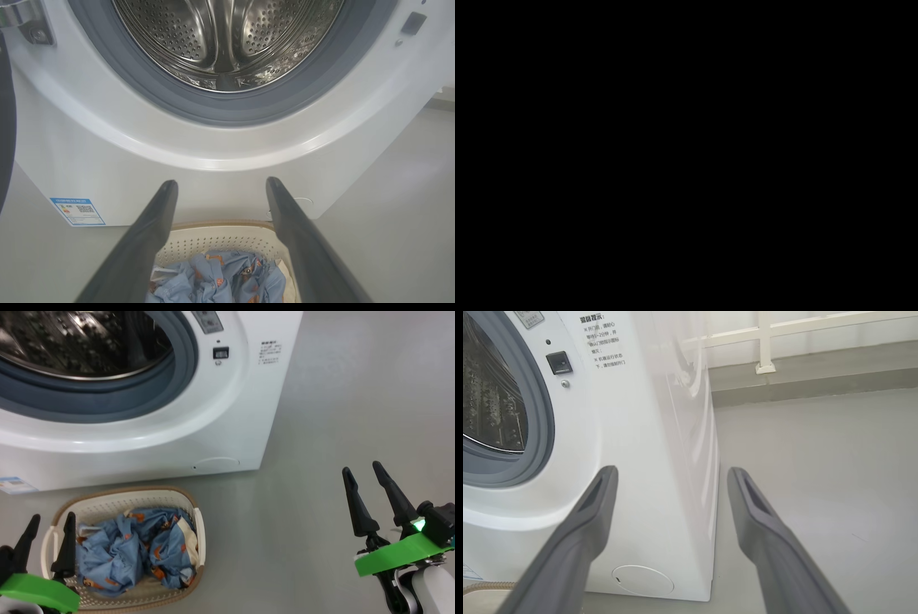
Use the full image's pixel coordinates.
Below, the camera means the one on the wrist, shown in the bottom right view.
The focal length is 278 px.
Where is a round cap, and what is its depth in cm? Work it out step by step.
Location: (642, 581)
Edge pixels: (615, 577), (673, 584)
Size in the image = √((673 - 615)² + (584 - 577)²) = 58 px
True size ≈ 9.7 cm
Distance from the camera = focal length × true size / size in the image = 278 × 9.7 / 58 = 46.5 cm
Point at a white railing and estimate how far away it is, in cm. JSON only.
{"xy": [839, 316], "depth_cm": 86.1}
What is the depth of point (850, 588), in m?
0.432
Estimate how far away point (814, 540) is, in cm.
51.6
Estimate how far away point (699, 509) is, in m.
0.389
